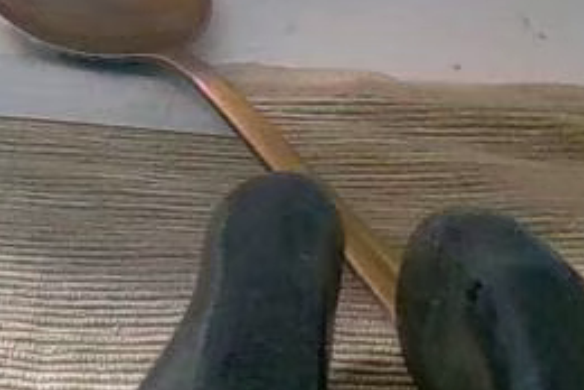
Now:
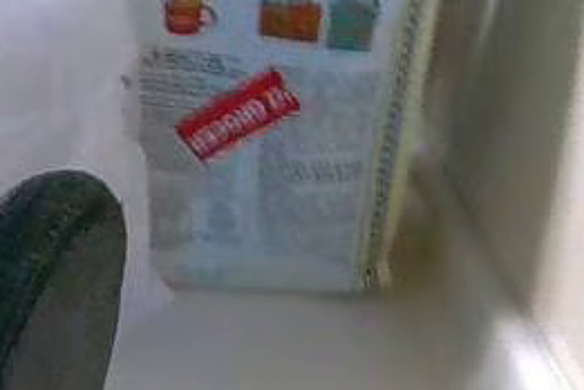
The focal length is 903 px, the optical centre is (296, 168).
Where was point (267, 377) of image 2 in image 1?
out of view
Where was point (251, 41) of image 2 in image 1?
out of view
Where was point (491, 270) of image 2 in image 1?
out of view
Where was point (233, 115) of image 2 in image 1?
out of view
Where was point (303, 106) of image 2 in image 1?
out of view
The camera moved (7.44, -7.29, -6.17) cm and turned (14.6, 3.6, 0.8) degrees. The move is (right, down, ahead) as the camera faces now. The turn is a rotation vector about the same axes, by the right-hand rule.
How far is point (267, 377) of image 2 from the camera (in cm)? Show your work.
Match in image 1: out of view, so can't triangulate
Estimated depth ≈ 30.9 cm
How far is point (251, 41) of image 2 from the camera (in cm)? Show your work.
Match in image 1: out of view, so can't triangulate
Estimated depth ≈ 29.4 cm
